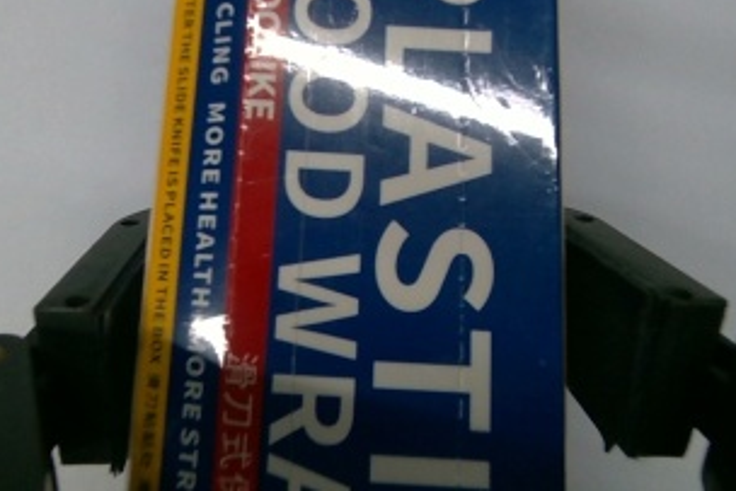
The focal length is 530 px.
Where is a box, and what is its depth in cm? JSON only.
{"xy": [352, 368], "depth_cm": 6.4}
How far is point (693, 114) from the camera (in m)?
0.12
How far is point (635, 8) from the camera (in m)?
0.13
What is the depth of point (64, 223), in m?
0.13
